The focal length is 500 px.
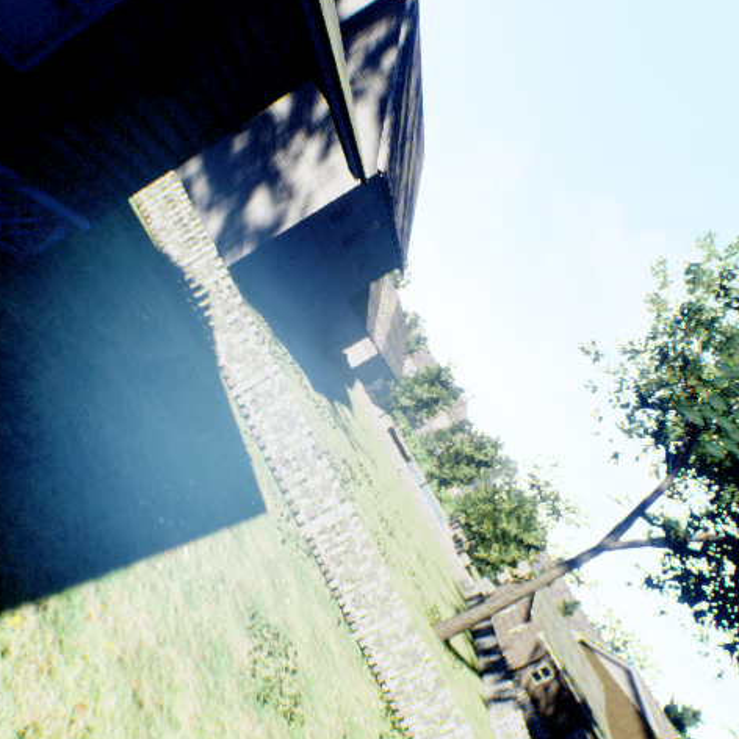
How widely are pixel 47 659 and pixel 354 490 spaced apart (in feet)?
51.2

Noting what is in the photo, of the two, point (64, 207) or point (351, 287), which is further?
point (351, 287)

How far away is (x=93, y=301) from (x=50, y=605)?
5.12 meters

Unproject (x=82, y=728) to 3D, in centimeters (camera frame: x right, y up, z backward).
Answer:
(-229, -286, -373)

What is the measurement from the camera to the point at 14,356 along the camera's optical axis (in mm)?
5376

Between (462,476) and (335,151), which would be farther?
(462,476)

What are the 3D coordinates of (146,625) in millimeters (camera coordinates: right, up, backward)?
(-2346, -2683, -4998)

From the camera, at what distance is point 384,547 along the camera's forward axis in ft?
60.9

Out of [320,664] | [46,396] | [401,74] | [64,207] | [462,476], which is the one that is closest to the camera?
[46,396]

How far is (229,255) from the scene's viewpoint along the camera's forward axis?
63.0 ft

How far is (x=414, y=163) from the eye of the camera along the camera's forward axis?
26102 millimetres

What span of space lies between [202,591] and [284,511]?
4.43m

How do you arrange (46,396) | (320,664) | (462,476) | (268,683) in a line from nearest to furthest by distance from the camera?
(46,396)
(268,683)
(320,664)
(462,476)

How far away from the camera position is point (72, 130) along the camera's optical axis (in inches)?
208

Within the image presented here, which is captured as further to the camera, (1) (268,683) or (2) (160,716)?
(1) (268,683)

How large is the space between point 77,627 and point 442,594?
80.1 feet

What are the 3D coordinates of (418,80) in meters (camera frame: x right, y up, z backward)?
(2.12, 12.92, -23.27)

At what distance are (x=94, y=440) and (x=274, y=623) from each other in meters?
4.00

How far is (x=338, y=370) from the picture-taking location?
3902 centimetres

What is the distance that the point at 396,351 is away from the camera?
57.9 m

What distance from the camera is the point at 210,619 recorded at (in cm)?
609

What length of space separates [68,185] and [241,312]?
240 inches

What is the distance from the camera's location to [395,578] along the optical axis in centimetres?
1740
